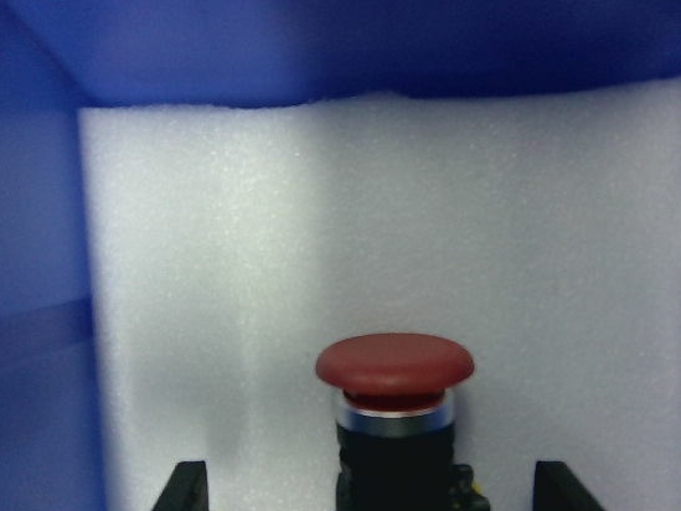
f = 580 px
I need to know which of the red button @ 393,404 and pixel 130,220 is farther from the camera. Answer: pixel 130,220
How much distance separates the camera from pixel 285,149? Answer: 160 millimetres
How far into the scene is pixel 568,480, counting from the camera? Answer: 133 millimetres
